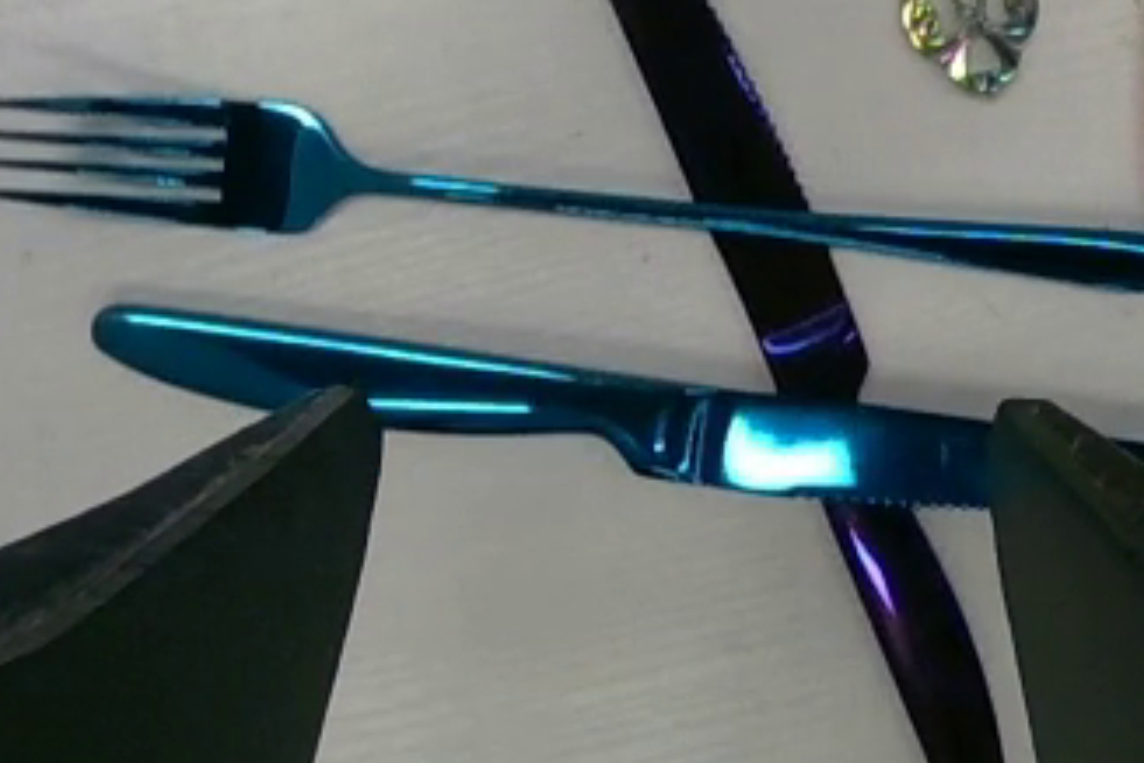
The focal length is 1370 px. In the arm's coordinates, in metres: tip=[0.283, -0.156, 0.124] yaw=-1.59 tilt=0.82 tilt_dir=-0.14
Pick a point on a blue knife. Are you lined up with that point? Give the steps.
Blue knife: pixel (687, 435)
Where the gripper would land if it went straight down: (631, 315)
Gap right in the image ≈ 0.009 m
Gap up in the image ≈ -0.023 m
Image right, in the arm's axes = (cos(yaw), sin(yaw)) = (cos(-1.59), sin(-1.59)) = (-0.019, -1.000)
Image up, in the arm's axes = (-sin(yaw), cos(yaw)) = (1.000, -0.019)
Move = gap right × image right + gap up × image up = 0.009 × (-0.019, -1.000) + (-0.023) × (1.000, -0.019) = (-0.023, -0.009) m
New position = tip + move = (0.283, -0.156) + (-0.023, -0.009) = (0.260, -0.165) m
Distance to move = √((-0.023)² + (-0.009)²) = 0.025 m
Lined up (within 0.02 m)? 0.025 ≥ 0.02, so no
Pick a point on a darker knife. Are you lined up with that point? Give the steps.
Darker knife: pixel (711, 106)
Where the gripper would land if it went straight down: (631, 315)
Gap right in the image ≈ 0.014 m
Gap up in the image ≈ 0.038 m
Image right, in the arm's axes = (cos(yaw), sin(yaw)) = (cos(-1.59), sin(-1.59)) = (-0.019, -1.000)
Image up, in the arm's axes = (-sin(yaw), cos(yaw)) = (1.000, -0.019)
Move = gap right × image right + gap up × image up = 0.014 × (-0.019, -1.000) + 0.038 × (1.000, -0.019) = (0.038, -0.015) m
New position = tip + move = (0.283, -0.156) + (0.038, -0.015) = (0.321, -0.171) m
Distance to move = √(0.038² + (-0.015)²) = 0.041 m
Lined up (within 0.02 m)? 0.041 ≥ 0.02, so no
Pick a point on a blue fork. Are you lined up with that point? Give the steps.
Blue fork: pixel (260, 166)
Where the gripper would land if it went straight down: (631, 315)
Gap right in the image ≈ -0.068 m
Gap up in the image ≈ 0.028 m
Image right, in the arm's axes = (cos(yaw), sin(yaw)) = (cos(-1.59), sin(-1.59)) = (-0.019, -1.000)
Image up, in the arm's axes = (-sin(yaw), cos(yaw)) = (1.000, -0.019)
Move = gap right × image right + gap up × image up = -0.068 × (-0.019, -1.000) + 0.028 × (1.000, -0.019) = (0.029, 0.067) m
New position = tip + move = (0.283, -0.156) + (0.029, 0.067) = (0.312, -0.089) m
Distance to move = √(0.029² + 0.067²) = 0.073 m
Lined up (within 0.02 m)? 0.073 ≥ 0.02, so no
